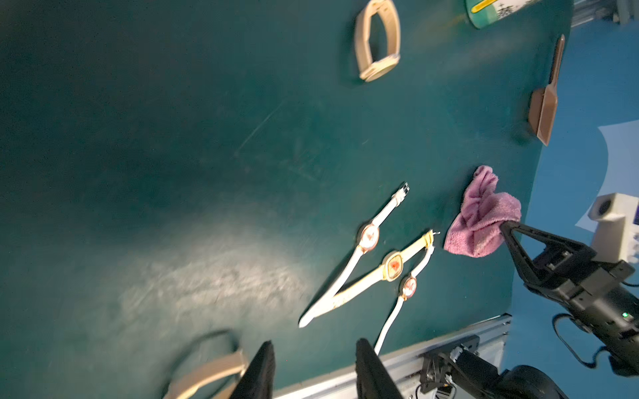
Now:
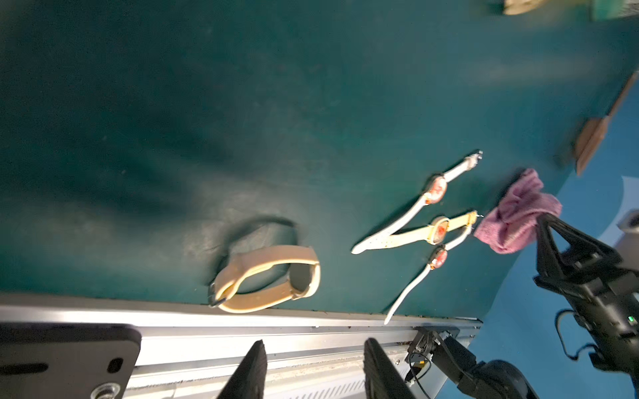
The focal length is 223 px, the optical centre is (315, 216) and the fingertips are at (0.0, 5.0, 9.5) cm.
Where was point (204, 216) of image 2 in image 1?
[134, 363]
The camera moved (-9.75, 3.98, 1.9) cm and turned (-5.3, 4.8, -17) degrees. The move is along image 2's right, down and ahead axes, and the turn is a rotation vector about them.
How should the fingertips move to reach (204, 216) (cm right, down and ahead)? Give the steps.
Match in image 1: (134, 363)
Lens distortion: small
Corrected for the turn = (134, 363) rotated by (5.3, -4.8, 17) degrees = (76, 283)
Shift in x = 76 - 204 = -128 px
Pixels from centre = 76 - 315 = -239 px
Depth = (focal length · move right - pixels from centre · move ahead) / shift = (223 · (-9.75) - (-239) · 1.9) / (-128) = (-2174.25 - (-454.1)) / (-128) = -1720.15 / (-128) = 13.4 cm
Right of the camera = (x - centre x) · depth / focal length = (204 - 315) · 13.4 / 223 = -6.7 cm
Down from the camera = (y - centre y) · depth / focal length = (216 - 216) · 13.4 / 223 = 0.0 cm
Offset = (right, down, depth) - fingertips = (-6.7, 0.0, 13.4) - (0.0, 5.0, 9.5) = (-6.7, -5.0, 3.9) cm
Would closing now pinch that exact spot? no
